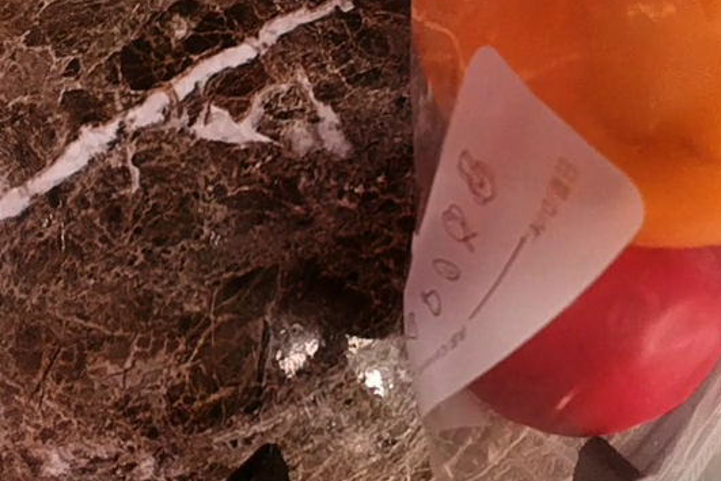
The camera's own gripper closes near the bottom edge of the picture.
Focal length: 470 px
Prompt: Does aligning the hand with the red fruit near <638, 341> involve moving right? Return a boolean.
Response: true

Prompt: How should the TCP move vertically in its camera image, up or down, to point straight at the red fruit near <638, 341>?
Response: up

